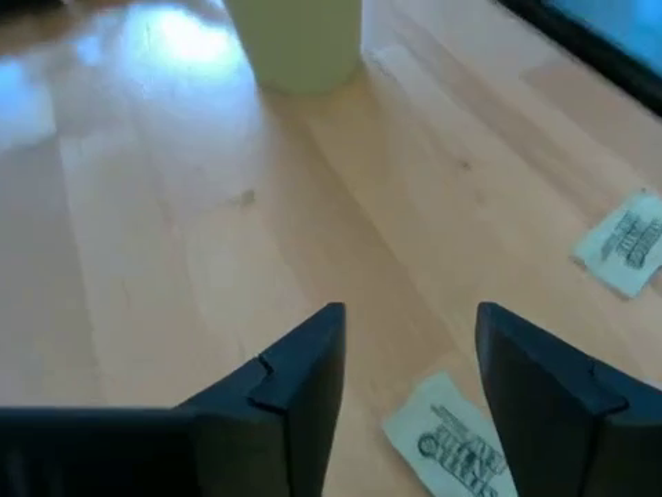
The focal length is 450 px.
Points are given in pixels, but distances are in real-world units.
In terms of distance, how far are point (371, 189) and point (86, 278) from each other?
0.152 metres

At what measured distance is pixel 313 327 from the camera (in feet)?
0.305

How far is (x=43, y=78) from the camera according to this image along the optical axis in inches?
13.63

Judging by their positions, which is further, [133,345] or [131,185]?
[131,185]

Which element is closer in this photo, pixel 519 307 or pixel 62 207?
pixel 519 307

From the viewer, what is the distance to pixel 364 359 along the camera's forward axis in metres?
0.186

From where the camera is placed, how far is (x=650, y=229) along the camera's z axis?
0.204m

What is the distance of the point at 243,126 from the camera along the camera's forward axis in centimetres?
28.6

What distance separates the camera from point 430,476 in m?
0.156

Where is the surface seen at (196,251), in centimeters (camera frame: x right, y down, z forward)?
(-6.7, 0.2, 23.2)

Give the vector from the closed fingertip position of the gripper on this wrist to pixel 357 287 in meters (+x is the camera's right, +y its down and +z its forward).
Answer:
(-0.007, -0.002, 0.099)

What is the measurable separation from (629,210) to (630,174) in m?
0.027

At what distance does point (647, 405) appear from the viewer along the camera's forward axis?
5.7 centimetres

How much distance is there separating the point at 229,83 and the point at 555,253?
0.782 feet

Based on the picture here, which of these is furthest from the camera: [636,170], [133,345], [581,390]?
[636,170]

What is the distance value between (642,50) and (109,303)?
34.5 cm

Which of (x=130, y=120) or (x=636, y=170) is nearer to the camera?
(x=636, y=170)

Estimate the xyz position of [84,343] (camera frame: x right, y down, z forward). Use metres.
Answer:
(-0.111, 0.043, 0.210)

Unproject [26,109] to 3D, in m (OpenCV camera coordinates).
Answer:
(-0.209, -0.096, 0.325)

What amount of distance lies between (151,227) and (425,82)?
19.1cm

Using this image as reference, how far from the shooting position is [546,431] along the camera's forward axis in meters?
0.072

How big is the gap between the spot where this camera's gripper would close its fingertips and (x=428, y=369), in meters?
0.080

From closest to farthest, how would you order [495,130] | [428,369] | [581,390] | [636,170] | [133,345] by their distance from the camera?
[581,390], [428,369], [133,345], [636,170], [495,130]

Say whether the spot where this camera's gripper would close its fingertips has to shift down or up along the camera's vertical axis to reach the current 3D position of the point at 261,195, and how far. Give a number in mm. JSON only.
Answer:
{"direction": "up", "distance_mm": 49}

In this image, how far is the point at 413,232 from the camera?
0.726 feet

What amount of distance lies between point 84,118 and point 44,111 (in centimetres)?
3.4

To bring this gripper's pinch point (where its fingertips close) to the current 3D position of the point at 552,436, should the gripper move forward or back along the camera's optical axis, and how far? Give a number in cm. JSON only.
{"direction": "back", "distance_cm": 3.8}
